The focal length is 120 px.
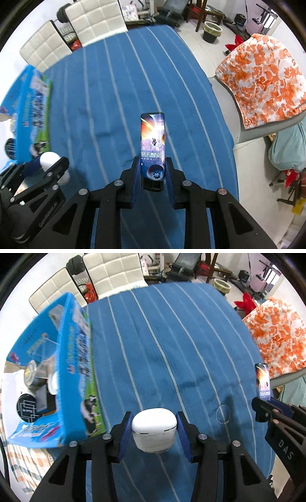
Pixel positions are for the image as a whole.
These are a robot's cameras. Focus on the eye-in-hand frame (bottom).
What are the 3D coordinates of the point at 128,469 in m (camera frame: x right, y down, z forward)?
(-0.054, 0.182, 0.194)

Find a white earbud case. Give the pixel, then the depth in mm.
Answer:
(153,429), 99 mm

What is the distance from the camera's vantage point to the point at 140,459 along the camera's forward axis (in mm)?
199

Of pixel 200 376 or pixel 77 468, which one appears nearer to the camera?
pixel 77 468

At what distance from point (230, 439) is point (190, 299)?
393mm

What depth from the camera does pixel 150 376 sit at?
0.23 metres

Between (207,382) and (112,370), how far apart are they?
200 millimetres

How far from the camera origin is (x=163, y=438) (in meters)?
0.10

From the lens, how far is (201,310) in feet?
0.88

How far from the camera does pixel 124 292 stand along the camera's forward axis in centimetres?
28.7

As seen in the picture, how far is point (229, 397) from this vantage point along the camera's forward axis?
0.22 metres

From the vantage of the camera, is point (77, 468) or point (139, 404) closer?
point (77, 468)

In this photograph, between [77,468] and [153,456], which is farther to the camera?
[153,456]

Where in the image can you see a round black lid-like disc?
(27, 408)

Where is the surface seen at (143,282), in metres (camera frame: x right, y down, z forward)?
(-0.090, -0.806, 0.688)

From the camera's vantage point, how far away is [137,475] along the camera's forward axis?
0.624 feet

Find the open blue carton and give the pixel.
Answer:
(76, 360)

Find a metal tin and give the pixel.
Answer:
(31, 373)

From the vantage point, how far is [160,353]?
0.24m

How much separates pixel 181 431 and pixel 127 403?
0.496 ft

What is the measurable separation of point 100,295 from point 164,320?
2.742 ft
